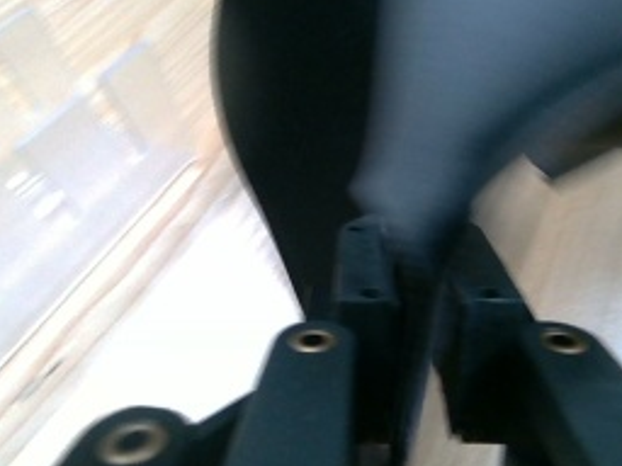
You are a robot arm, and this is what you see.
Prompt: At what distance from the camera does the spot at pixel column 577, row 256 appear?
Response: Estimated at 20.3 cm.

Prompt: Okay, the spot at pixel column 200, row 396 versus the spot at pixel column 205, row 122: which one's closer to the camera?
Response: It's the spot at pixel column 200, row 396.

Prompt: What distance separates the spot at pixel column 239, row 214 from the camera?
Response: 23.8 cm, roughly.

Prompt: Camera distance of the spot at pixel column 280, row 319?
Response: Somewhere near 20.5 cm.

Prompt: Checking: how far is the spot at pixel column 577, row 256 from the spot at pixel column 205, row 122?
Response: Somewhere around 19.0 cm.

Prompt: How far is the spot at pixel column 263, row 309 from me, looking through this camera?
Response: The camera is 20.8 cm from the spot at pixel column 263, row 309.

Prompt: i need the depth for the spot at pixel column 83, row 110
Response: Roughly 19.3 cm.

